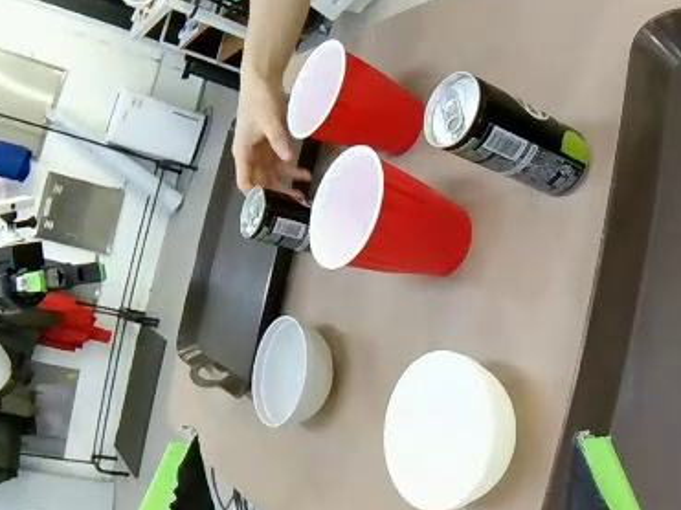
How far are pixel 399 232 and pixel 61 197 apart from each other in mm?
4408

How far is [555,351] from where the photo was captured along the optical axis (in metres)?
0.438

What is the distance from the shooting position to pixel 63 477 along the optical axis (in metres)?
4.481

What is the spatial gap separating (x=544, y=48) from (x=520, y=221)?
0.147 metres

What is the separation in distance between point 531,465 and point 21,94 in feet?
15.181

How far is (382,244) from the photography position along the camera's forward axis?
0.485 m

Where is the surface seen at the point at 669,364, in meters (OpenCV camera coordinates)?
(0.195, 0.065, 0.362)

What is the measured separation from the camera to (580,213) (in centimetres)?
44.1

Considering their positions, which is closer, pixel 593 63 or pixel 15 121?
pixel 593 63

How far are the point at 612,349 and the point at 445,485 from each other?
161 millimetres

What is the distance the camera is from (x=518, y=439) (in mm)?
452

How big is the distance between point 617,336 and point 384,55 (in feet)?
1.498

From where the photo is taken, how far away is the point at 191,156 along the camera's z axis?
4.760 metres

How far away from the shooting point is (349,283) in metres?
0.692

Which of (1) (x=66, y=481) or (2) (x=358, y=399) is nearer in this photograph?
(2) (x=358, y=399)

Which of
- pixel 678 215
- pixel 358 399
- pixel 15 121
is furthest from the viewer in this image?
pixel 15 121

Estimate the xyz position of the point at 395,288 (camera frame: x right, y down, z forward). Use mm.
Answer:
(51, 31, 617)

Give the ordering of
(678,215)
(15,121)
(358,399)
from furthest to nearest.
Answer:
1. (15,121)
2. (358,399)
3. (678,215)

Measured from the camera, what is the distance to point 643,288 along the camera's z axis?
38.8 centimetres

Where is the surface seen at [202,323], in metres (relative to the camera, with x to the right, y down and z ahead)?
(-0.213, 0.106, 1.017)

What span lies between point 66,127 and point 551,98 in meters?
4.473

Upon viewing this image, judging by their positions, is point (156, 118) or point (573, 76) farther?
point (156, 118)

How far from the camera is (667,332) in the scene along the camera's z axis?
1.206 feet
